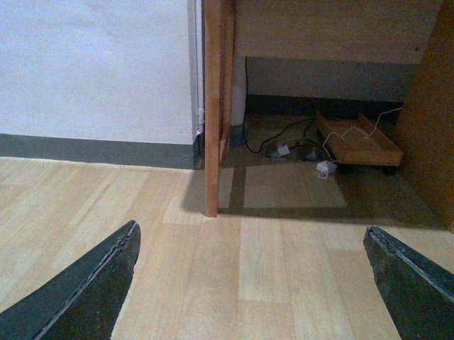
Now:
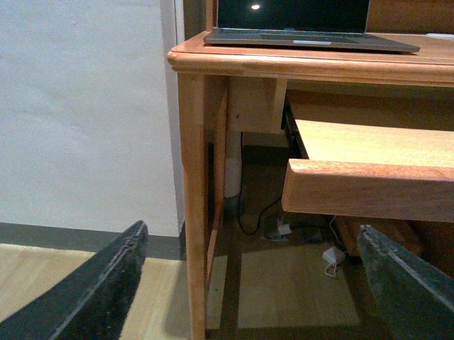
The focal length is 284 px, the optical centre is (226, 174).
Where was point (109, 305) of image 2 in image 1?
on the gripper
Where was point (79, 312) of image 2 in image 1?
on the gripper
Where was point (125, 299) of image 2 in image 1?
on the gripper
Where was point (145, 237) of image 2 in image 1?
on the gripper
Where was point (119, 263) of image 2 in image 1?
on the gripper
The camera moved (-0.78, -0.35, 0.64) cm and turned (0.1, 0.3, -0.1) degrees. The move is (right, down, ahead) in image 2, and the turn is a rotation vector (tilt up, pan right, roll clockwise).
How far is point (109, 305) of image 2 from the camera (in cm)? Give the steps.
In image 1: it moves with the camera, so can't triangulate
Estimated depth ≈ 7.5 cm
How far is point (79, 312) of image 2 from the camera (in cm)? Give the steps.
In image 1: it moves with the camera, so can't triangulate
Estimated depth ≈ 6.2 cm
